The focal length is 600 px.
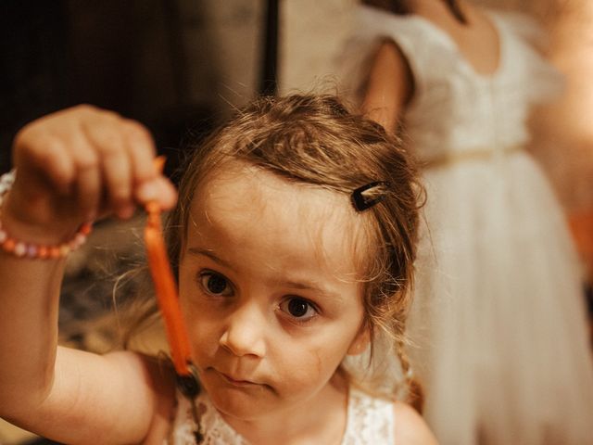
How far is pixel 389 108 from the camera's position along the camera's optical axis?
78cm

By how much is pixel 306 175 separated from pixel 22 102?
0.91 m

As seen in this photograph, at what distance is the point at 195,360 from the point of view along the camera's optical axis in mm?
483

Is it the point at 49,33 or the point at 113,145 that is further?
the point at 49,33

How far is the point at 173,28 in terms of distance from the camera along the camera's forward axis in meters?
1.26

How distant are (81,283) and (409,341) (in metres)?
0.99

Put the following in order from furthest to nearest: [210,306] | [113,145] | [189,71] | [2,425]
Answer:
[189,71], [2,425], [210,306], [113,145]

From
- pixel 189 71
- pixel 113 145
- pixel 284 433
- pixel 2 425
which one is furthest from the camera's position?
pixel 189 71

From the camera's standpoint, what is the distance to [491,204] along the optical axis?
879mm

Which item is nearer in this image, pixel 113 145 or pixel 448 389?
pixel 113 145

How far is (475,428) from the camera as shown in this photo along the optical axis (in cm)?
87

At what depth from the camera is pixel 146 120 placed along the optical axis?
129 cm

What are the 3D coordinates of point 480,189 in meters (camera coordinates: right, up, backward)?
(0.27, 0.05, -0.87)

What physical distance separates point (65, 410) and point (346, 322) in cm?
23

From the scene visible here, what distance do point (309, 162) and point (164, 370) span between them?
250mm

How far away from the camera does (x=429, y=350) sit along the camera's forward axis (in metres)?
0.85

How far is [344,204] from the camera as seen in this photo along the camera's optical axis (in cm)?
47

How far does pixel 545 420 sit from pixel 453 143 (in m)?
0.45

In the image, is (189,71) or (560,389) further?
(189,71)

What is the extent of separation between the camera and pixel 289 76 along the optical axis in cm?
148

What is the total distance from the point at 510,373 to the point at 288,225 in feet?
1.99

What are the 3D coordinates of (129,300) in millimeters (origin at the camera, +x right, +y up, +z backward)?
(-195, -91, -695)

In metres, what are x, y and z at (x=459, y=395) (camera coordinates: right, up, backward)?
(0.24, -0.25, -0.87)
